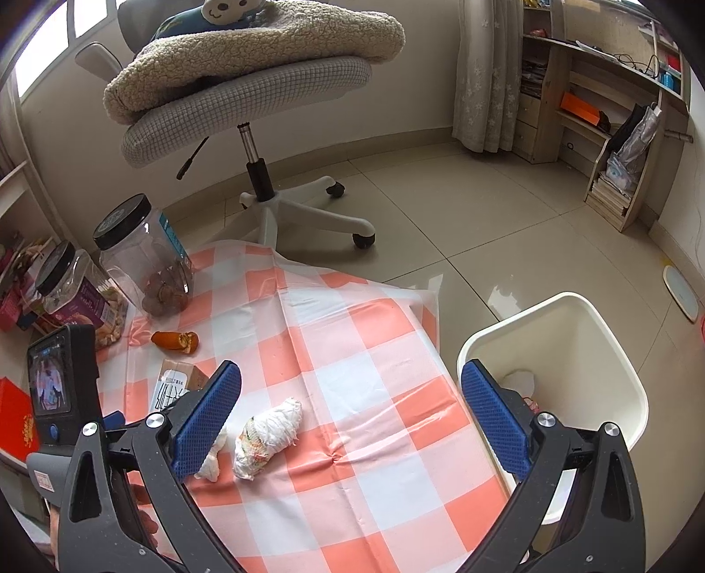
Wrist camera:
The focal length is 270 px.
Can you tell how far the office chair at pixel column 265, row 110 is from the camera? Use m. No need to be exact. roughly 0.34 meters
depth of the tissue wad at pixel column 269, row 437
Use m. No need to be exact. roughly 0.20 meters
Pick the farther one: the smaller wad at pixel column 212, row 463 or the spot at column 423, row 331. the spot at column 423, row 331
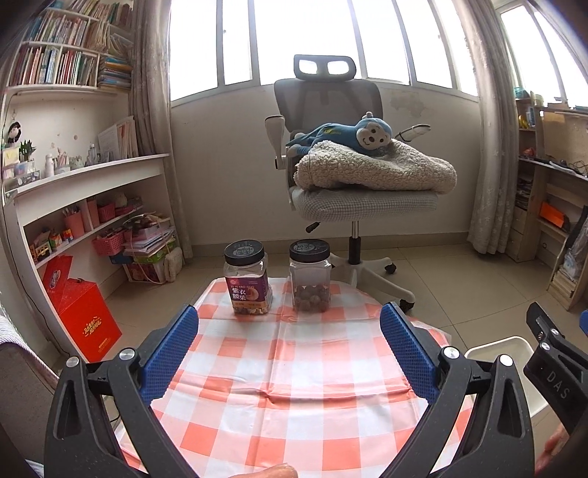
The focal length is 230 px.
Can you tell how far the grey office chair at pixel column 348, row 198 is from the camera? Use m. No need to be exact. roughly 0.58 meters
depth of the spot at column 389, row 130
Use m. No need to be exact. roughly 0.59 meters
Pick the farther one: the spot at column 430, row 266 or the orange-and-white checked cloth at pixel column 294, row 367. the spot at column 430, row 266
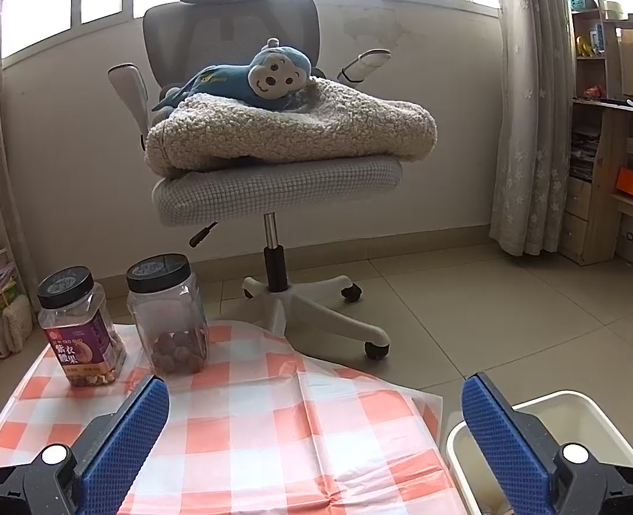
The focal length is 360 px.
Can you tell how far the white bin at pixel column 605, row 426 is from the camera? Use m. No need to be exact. roughly 0.31 meters
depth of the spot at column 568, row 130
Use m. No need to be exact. roughly 1.15 meters
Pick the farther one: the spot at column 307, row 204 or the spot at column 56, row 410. the spot at column 307, row 204
